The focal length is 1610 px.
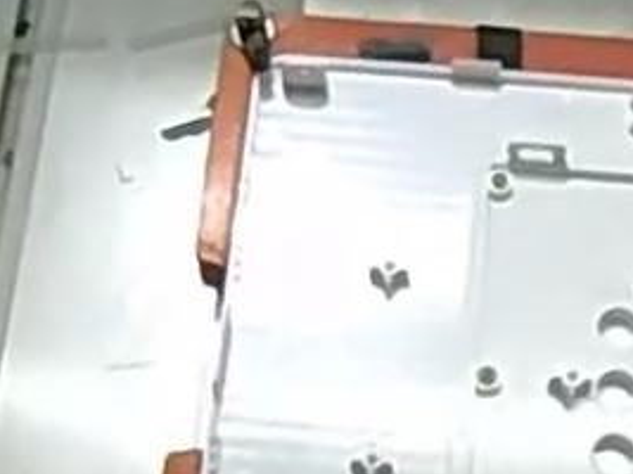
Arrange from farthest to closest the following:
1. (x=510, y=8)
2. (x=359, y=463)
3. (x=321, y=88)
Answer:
(x=510, y=8), (x=321, y=88), (x=359, y=463)

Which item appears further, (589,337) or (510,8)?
(510,8)

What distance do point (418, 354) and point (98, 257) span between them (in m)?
0.130

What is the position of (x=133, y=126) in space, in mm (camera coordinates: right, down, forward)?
(-61, -37, 539)

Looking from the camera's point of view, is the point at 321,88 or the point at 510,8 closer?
the point at 321,88

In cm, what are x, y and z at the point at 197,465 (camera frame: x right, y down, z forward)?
(-3.1, 6.0, 42.4)

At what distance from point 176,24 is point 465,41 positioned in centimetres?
12.4

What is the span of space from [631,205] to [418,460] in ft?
0.322

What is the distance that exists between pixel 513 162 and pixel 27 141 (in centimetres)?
17.3

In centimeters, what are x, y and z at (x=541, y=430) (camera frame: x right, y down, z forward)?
(6.0, 5.2, 42.9)

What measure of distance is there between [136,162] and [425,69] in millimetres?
113

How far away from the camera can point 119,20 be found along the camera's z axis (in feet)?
1.823

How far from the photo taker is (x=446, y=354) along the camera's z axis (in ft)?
1.434

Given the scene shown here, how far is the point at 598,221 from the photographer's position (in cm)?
45.4

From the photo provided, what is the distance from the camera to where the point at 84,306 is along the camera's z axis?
51.3cm

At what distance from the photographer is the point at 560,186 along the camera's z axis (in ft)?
1.501

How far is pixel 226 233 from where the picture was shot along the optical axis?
17.83 inches

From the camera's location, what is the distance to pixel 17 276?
1.701 ft

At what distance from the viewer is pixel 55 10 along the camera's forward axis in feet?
1.830

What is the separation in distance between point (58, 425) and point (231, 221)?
0.094 m

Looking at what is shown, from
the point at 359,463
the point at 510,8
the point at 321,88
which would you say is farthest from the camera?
the point at 510,8

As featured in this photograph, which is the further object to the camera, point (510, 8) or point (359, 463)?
point (510, 8)

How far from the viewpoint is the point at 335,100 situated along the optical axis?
468 millimetres
